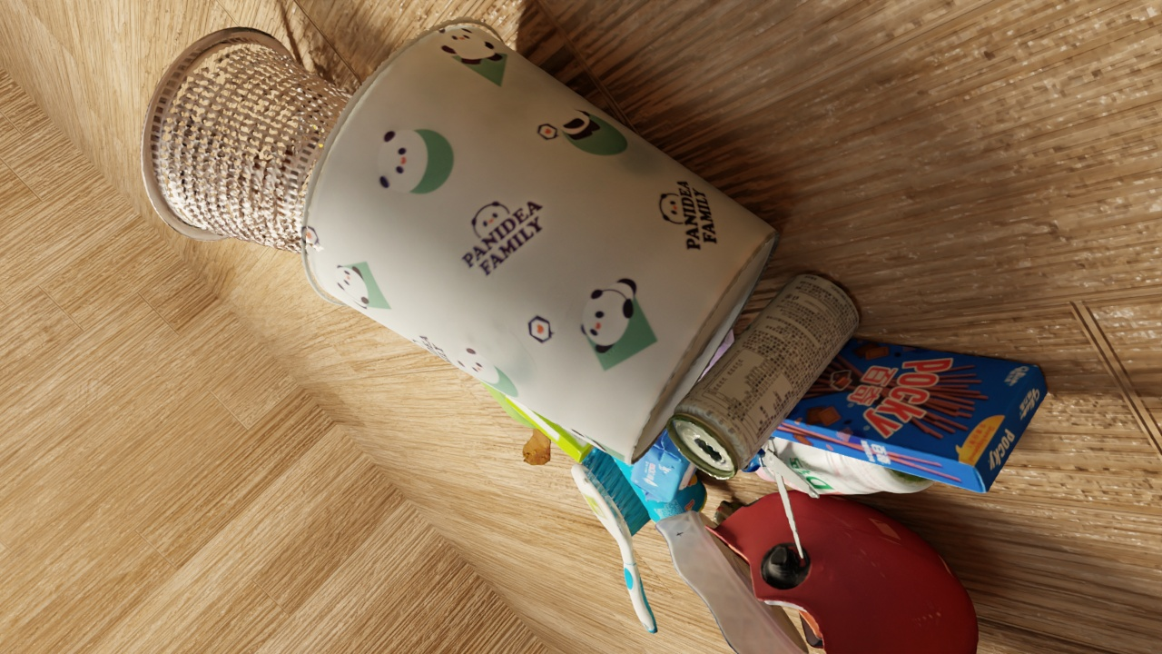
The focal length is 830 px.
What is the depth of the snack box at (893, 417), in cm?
53.7
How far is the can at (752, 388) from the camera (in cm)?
55.3
